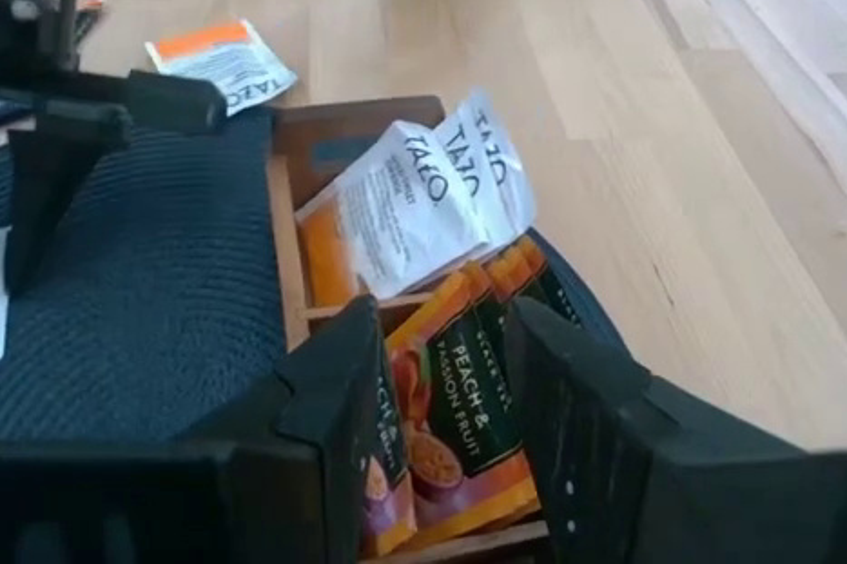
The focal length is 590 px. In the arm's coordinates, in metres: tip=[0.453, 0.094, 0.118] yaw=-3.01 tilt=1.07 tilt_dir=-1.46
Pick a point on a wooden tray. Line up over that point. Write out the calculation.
Wooden tray: at (287, 200)
Spot straight below the gripper: (423, 476)
Gap right in the image: about -0.051 m
Gap up in the image: about 0.105 m
Image right, in the arm's axes = (cos(yaw), sin(yaw)) = (cos(-3.01), sin(-3.01)) = (-0.991, -0.131)
Image up, in the arm's axes = (-sin(yaw), cos(yaw)) = (0.131, -0.991)
Move = gap right * image right + gap up * image up = -0.051 * (-0.991, -0.131) + 0.105 * (0.131, -0.991) = (0.064, -0.097) m
New position = tip + move = (0.453, 0.094) + (0.064, -0.097) = (0.517, -0.003) m
Distance to move = sqrt(0.064^2 + (-0.097)^2) = 0.116 m
Lined up already (within 0.02 m)? 0.116 >= 0.02, so no
